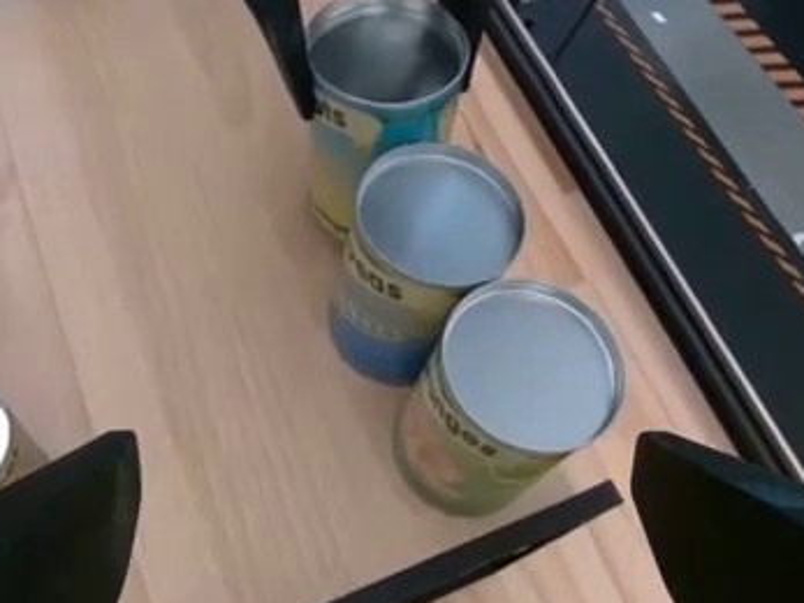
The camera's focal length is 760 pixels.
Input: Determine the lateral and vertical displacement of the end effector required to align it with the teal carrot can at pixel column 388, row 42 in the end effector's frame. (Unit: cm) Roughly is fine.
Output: right by 1 and up by 6
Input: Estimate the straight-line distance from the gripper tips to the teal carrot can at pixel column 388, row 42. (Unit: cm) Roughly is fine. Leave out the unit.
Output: 25
